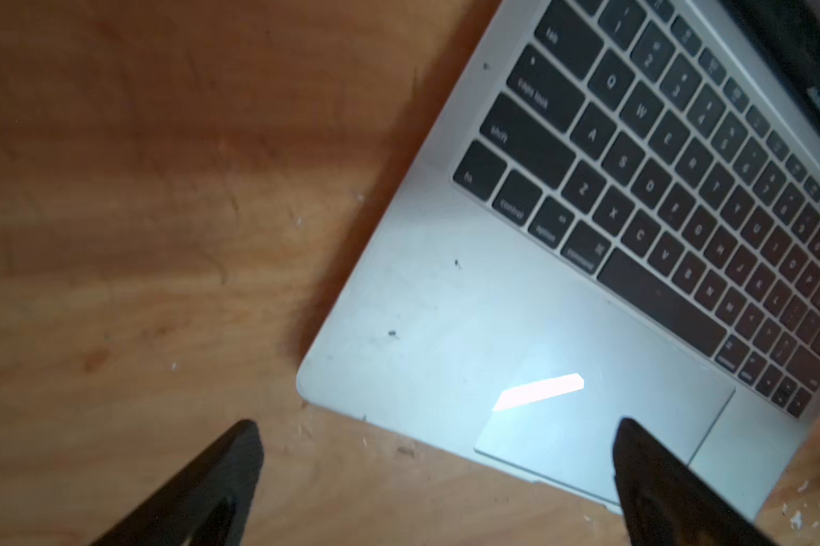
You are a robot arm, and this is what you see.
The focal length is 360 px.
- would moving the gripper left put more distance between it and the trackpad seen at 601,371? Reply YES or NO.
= YES
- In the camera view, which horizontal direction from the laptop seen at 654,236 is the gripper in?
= left
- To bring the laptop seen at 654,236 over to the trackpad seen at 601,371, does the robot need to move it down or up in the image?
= down
